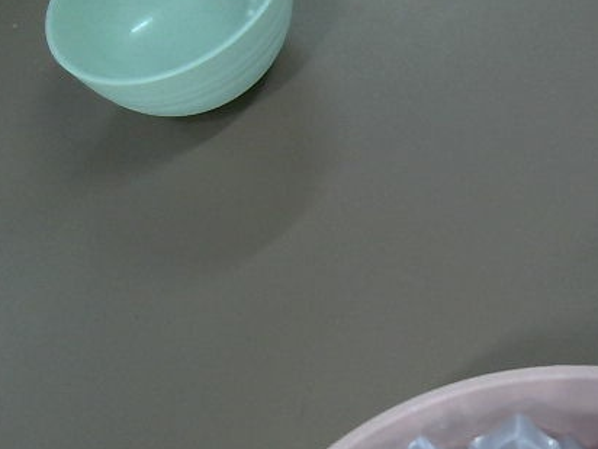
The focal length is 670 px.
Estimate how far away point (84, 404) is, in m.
0.319
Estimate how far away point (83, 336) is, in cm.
33.5
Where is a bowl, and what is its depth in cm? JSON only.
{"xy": [170, 39], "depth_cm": 40.1}
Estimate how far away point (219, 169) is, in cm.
36.0
